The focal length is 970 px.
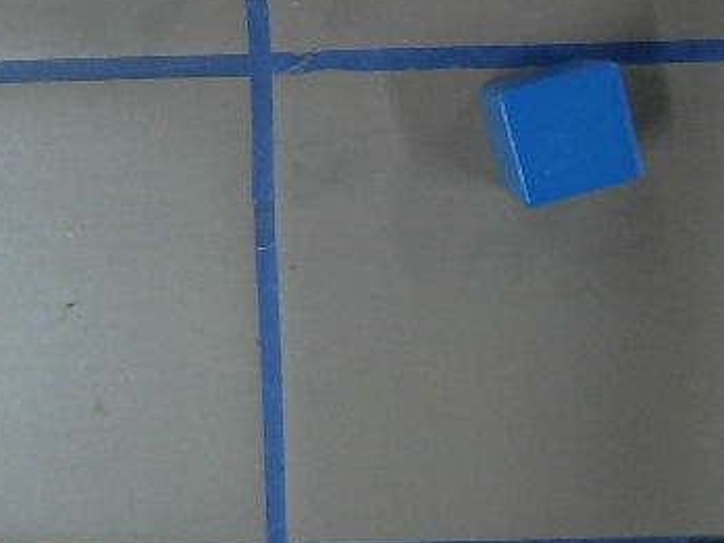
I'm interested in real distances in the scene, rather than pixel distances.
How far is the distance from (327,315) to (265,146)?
0.085m

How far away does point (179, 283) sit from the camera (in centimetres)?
45.0

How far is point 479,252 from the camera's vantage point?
1.486 feet

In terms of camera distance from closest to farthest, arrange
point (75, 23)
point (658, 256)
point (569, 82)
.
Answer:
point (569, 82) < point (75, 23) < point (658, 256)

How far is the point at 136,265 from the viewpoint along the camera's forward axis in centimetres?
44.7

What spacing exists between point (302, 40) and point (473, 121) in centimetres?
8.5

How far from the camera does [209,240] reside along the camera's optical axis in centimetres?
44.5

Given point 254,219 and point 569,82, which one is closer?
point 569,82

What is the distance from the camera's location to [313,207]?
0.444m

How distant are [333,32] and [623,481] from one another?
0.843 ft

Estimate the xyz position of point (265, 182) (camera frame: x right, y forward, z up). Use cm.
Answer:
(-4.4, 44.0, 4.1)

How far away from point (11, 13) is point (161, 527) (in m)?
0.255

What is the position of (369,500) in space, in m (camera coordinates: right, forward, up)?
(0.003, 0.481, -0.112)

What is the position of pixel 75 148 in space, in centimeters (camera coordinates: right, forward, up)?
(-13.0, 43.2, 5.6)

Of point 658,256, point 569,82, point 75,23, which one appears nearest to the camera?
point 569,82

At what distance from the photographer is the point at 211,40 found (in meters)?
0.423

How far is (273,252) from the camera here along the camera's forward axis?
1.471ft

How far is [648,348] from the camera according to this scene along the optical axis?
0.468m

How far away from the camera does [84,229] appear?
17.38 inches

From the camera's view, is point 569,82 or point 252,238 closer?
point 569,82

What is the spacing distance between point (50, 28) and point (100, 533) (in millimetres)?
245

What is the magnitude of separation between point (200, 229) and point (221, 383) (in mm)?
76

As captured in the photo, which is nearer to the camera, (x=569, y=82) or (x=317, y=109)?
(x=569, y=82)
